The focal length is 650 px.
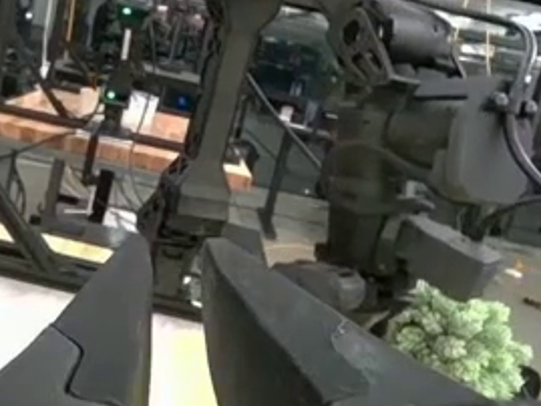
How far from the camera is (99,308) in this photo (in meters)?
0.078

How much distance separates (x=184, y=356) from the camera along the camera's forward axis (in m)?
0.579

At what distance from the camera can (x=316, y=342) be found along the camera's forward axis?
0.075m

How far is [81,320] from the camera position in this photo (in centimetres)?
7.5

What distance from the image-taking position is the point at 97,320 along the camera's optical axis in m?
0.075

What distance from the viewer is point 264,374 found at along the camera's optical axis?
0.266 ft

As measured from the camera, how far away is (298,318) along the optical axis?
8.1 cm

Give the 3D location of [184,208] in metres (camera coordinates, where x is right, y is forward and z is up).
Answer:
(-0.076, 0.564, -0.005)

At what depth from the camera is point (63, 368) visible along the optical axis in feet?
0.209

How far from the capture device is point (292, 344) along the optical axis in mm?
74
